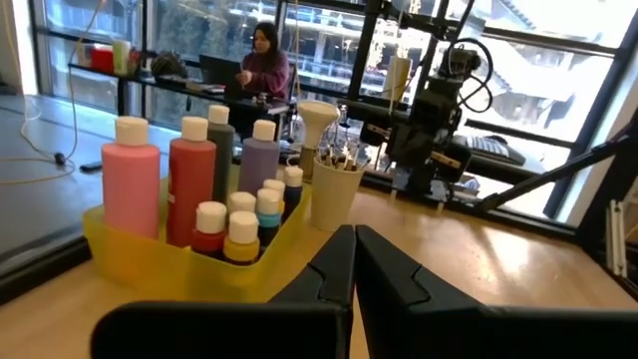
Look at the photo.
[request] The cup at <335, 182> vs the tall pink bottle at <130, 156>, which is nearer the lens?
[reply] The tall pink bottle
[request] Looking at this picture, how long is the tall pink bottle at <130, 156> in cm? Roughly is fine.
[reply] 11 cm
